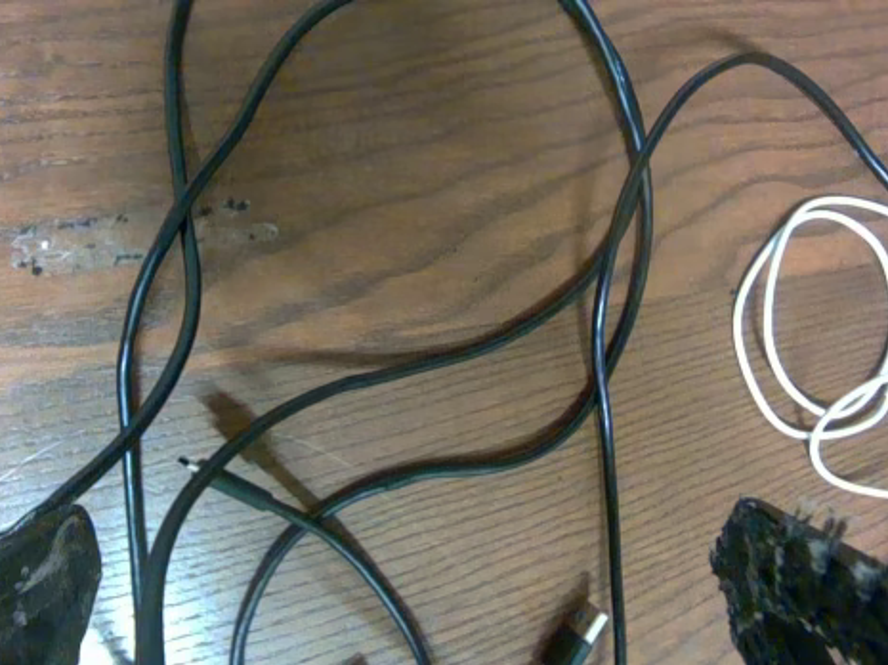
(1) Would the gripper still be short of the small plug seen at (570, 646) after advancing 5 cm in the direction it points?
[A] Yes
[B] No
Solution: A
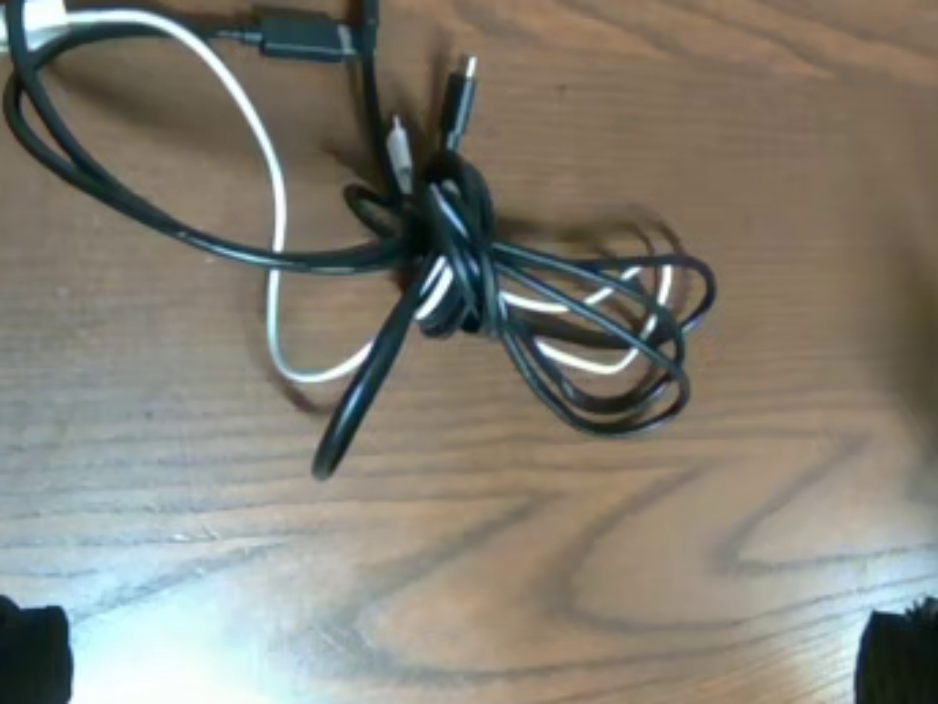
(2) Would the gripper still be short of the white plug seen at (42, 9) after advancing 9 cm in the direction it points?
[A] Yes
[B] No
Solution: A
